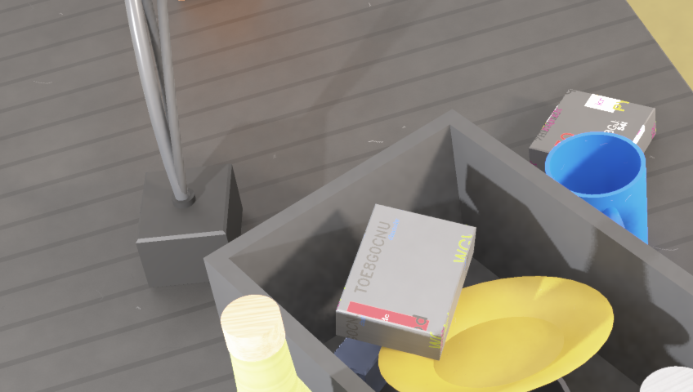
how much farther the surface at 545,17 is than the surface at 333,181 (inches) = 11.8
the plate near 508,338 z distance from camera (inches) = 40.2
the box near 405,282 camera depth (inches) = 40.3
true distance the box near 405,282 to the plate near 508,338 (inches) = 2.8
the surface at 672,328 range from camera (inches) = 39.6
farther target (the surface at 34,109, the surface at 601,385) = surface at 34,109
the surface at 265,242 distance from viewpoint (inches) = 41.7
